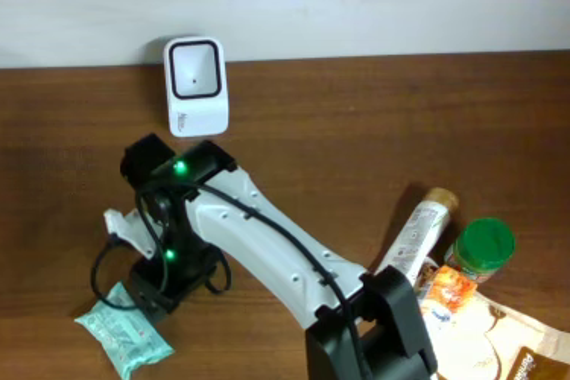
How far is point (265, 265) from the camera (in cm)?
58.6
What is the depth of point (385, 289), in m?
0.53
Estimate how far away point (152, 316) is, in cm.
85.3
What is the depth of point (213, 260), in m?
0.82
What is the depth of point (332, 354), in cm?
51.4
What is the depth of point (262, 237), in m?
0.58
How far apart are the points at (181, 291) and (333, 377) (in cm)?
27.9
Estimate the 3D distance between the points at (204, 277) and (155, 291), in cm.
6.7
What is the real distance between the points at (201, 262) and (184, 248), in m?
0.04
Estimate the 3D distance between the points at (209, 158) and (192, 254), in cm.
13.5
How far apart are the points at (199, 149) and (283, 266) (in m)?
0.16
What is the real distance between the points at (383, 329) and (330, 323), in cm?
8.5
